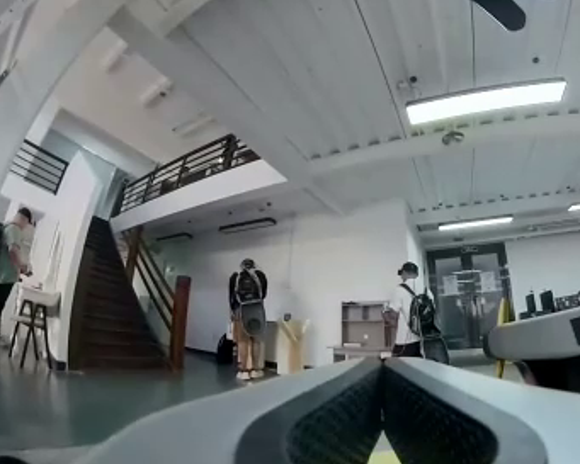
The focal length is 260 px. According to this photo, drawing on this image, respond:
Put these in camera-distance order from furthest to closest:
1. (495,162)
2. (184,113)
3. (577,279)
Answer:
(184,113), (577,279), (495,162)

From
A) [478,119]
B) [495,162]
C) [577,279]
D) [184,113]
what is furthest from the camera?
[184,113]

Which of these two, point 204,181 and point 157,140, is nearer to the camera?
point 204,181

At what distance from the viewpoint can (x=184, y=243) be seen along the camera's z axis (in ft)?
20.957

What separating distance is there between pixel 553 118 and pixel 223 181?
4474mm

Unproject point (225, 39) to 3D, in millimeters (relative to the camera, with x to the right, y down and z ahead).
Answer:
(-610, -1501, 1867)

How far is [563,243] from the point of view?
347.0 centimetres

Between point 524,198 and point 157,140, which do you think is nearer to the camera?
point 524,198

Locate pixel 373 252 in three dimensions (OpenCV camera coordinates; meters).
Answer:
(1.245, 0.316, 3.756)

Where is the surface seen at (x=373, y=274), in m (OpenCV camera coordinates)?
(1.213, 0.646, 3.658)

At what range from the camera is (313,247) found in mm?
4363

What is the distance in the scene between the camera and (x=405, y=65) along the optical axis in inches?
68.66

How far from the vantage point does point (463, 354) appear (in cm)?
434.0

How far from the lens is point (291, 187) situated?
3523 mm

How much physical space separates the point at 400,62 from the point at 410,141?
3.267ft

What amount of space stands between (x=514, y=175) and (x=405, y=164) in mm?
1729

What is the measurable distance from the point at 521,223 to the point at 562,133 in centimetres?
283.0

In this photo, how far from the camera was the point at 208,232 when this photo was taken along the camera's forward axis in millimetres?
5988

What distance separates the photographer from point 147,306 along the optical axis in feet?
19.770

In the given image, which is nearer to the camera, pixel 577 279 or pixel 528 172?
pixel 528 172

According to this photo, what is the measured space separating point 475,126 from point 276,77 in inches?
81.07

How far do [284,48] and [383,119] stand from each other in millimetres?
1184

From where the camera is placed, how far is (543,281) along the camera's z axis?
3.595 meters
